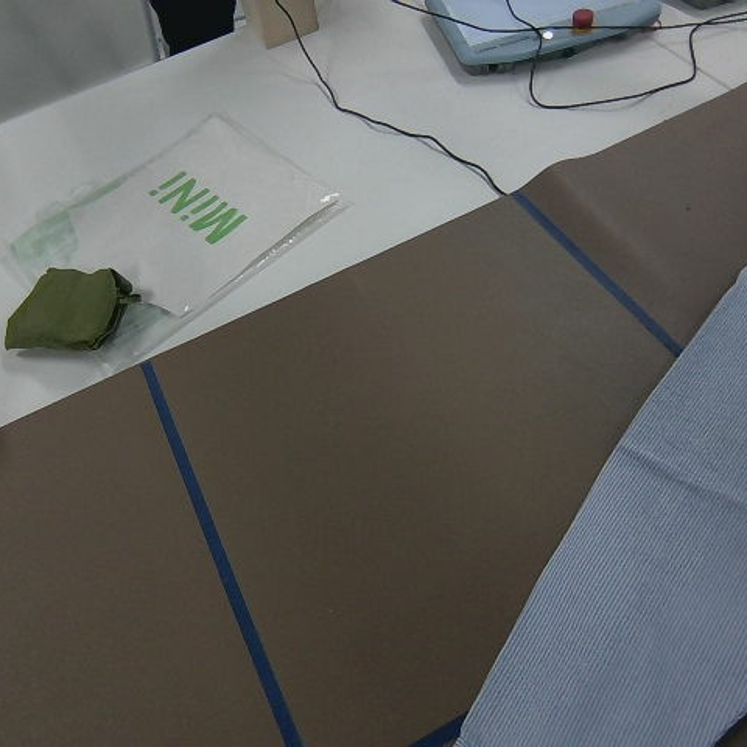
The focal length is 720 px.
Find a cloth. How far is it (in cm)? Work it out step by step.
Position in the image: (72, 312)
Edge pixels: (20, 307), (124, 310)
Span in the image = sqrt((124 - 20)^2 + (310 - 307)^2) = 104 px
Real span ≈ 11.7 cm
Distance = focal length * real span / span in the image = 720 * 11.7 / 104 = 81.0 cm
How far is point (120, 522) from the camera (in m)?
0.573
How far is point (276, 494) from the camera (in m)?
0.569
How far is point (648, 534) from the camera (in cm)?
51.1
